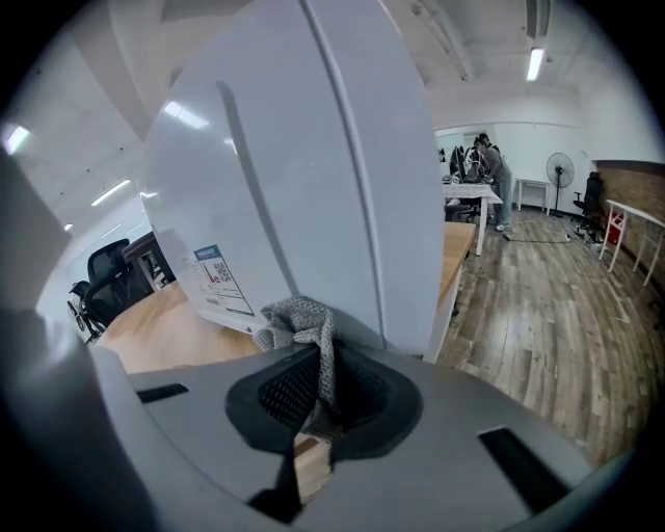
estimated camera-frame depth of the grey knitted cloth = 10.6 centimeters
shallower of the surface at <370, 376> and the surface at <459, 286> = The surface at <370, 376>
